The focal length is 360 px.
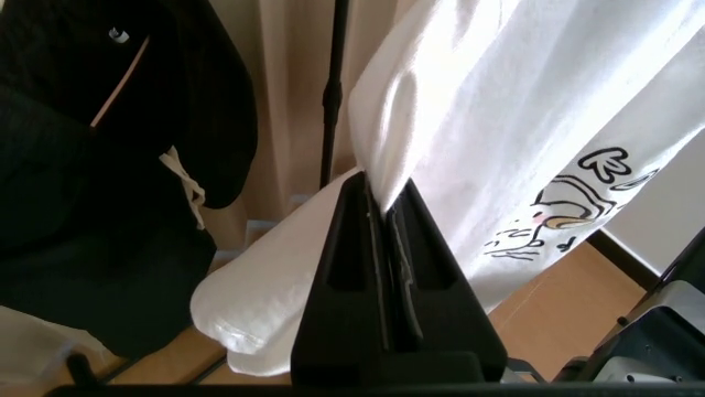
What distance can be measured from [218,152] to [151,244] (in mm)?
248

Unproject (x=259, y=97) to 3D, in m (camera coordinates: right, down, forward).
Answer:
(-0.201, -0.224, 0.795)

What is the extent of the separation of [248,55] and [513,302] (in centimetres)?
118.8

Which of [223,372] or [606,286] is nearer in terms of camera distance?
[223,372]

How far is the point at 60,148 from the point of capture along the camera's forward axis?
10.29 inches

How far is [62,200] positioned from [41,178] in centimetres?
2.6

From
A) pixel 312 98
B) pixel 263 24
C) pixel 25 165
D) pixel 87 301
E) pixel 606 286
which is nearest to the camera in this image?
pixel 25 165

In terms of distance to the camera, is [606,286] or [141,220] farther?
[606,286]

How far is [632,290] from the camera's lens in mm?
1368

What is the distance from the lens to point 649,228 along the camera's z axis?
4.136 feet

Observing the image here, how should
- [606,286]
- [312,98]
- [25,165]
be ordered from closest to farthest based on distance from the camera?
1. [25,165]
2. [312,98]
3. [606,286]

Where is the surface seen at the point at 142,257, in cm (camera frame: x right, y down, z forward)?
(-22.2, 6.3, 38.1)

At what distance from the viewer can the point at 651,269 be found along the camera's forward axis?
1.315m

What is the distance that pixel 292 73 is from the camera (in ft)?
2.657

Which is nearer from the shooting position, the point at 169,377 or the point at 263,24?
the point at 263,24

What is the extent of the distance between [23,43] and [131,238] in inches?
7.20

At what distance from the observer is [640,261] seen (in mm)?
1331

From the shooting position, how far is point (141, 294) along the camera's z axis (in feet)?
1.331

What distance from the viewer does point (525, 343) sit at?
1.225 m

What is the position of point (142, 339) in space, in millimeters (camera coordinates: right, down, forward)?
(-275, 187, 471)

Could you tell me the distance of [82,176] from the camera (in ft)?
0.937

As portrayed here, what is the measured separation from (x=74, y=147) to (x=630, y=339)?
0.602m

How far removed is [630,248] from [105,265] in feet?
5.449
